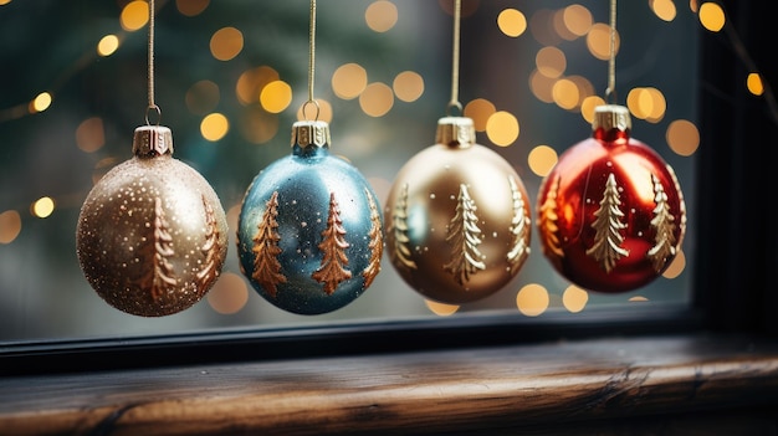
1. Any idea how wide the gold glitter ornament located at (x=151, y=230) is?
0.07 meters
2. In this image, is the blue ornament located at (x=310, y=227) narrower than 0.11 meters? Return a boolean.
true
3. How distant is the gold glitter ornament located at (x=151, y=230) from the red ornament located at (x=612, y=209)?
0.23 meters
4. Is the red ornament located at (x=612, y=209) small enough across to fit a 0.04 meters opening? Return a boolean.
false
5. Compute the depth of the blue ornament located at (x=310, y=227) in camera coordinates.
0.63 meters
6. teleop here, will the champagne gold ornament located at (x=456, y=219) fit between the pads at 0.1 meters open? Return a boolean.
true
